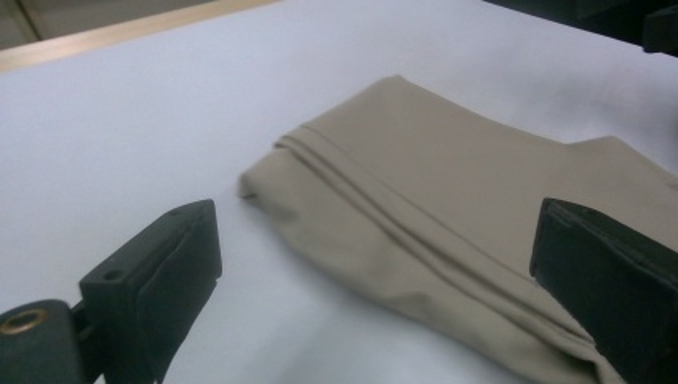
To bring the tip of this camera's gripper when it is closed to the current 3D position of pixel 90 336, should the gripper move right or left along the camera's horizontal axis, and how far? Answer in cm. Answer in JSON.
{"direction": "left", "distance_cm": 5.0}

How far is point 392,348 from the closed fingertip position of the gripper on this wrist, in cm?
8.0

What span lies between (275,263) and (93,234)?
0.337ft

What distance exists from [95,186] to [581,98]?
40.7cm

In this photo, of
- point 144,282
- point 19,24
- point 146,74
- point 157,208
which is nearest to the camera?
point 144,282

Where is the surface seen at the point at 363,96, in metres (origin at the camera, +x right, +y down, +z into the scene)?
(0.020, -0.078, 0.283)

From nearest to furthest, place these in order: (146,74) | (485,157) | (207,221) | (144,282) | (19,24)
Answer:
(144,282)
(207,221)
(485,157)
(146,74)
(19,24)

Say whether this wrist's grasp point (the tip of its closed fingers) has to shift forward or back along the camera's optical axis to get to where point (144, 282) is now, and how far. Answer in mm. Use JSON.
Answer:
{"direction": "back", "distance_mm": 52}

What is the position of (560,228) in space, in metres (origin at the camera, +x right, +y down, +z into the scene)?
(0.053, 0.008, 0.082)

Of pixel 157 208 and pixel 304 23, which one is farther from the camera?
pixel 304 23

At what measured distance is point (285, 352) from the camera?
15.5 cm

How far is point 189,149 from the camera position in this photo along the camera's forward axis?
241mm

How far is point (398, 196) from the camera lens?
208mm

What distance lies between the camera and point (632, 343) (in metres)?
0.065

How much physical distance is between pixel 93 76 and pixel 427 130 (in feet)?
0.942

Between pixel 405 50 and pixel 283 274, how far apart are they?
290 mm

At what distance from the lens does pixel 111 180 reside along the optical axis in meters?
0.218

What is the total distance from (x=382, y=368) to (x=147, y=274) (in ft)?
0.402

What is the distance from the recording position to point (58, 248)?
0.182 metres

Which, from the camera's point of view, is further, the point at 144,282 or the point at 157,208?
the point at 157,208

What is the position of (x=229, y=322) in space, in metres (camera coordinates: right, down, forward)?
(-0.051, 0.061, 0.162)

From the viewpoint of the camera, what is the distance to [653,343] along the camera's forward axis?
0.199ft

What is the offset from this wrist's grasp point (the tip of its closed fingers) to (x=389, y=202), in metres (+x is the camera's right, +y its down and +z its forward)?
(0.019, -0.002, 0.088)

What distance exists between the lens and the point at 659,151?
0.279m

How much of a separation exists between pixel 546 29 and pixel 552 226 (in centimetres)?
47.1

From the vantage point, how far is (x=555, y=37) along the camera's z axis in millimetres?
429

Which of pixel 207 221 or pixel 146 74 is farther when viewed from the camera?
pixel 146 74
